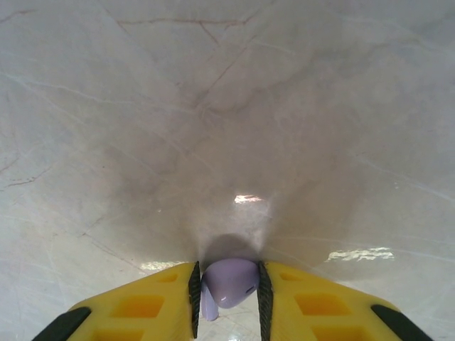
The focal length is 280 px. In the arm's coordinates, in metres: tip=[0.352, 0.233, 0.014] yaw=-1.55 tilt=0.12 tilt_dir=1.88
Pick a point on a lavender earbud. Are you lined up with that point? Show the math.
Lavender earbud: pixel (229, 283)
Where the gripper would land: (228, 276)
Error right in the picture ≈ 0.001 m
Error up in the picture ≈ 0.003 m
Picture right, in the arm's axes = (cos(yaw), sin(yaw)) = (cos(-1.55), sin(-1.55)) = (0.021, -1.000)
Picture up, in the arm's axes = (-sin(yaw), cos(yaw)) = (1.000, 0.021)
Move = error right × picture right + error up × picture up = 0.001 × (0.021, -1.000) + 0.003 × (1.000, 0.021) = (0.003, -0.001) m
Target = tip + move = (0.352, 0.233) + (0.003, -0.001) = (0.355, 0.232) m
Length of the move = √(0.003² + (-0.001)²) = 0.003 m
Lined up (within 0.02 m)? 0.003 < 0.02, so yes
